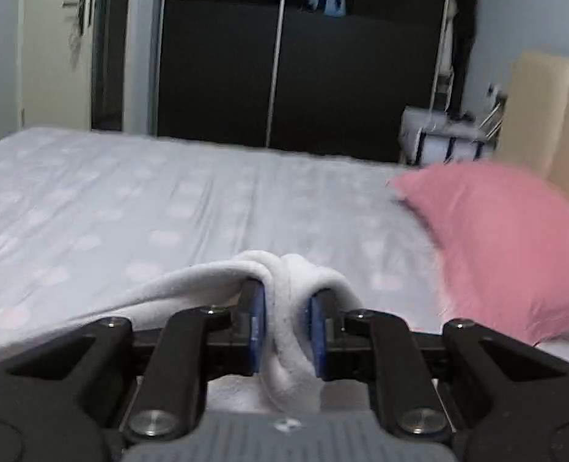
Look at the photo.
Any idea how far the bed at column 151, row 198 is from the pink pillow at column 524, row 253? Report lengths in cm. Answer in JSON. -> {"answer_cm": 93}
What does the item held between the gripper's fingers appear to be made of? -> It appears to be made of soft fabric.
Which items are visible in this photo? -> Bed, pillow, white cloth, dark sliding panels, gripper
Looking at this photo, is the bed at column 151, row 198 farther from the camera than the pink pillow at column 524, row 253? Answer in JSON. -> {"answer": true}
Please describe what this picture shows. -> A black robotic gripper pinches a white cloth above a bed with a pale spotted cover, with a pink pillow to the right and dark panels in the background.
